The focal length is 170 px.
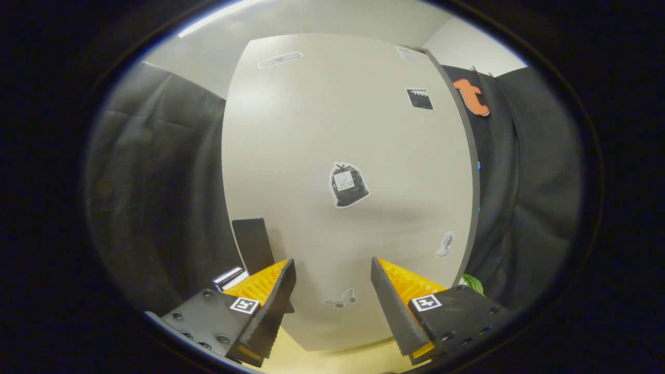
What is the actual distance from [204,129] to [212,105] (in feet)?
0.64

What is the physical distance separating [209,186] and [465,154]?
3.102 feet

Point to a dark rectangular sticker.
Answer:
(419,99)

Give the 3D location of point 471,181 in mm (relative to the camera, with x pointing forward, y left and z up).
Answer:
(217, -224, 23)

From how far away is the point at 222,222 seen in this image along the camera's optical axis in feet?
2.32

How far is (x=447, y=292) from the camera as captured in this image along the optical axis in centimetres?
6.6

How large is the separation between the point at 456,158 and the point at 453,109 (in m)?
0.10

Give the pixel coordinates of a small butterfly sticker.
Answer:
(340, 300)

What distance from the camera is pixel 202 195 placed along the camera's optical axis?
622mm

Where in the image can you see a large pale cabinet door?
(311, 156)

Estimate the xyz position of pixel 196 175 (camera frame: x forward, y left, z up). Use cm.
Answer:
(59.5, 65.9, 9.7)

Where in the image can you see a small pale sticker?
(445, 245)

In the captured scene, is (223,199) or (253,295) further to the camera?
(223,199)

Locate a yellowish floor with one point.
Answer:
(332, 358)

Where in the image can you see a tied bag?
(347, 185)

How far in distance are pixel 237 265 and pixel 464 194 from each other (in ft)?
3.28

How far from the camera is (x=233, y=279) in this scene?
452mm

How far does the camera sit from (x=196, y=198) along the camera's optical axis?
23.26 inches

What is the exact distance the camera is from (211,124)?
66.1cm

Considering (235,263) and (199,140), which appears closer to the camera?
(199,140)

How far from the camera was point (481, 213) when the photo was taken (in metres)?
0.63

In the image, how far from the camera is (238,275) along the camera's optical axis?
48.3 centimetres

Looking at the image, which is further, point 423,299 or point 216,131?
point 216,131
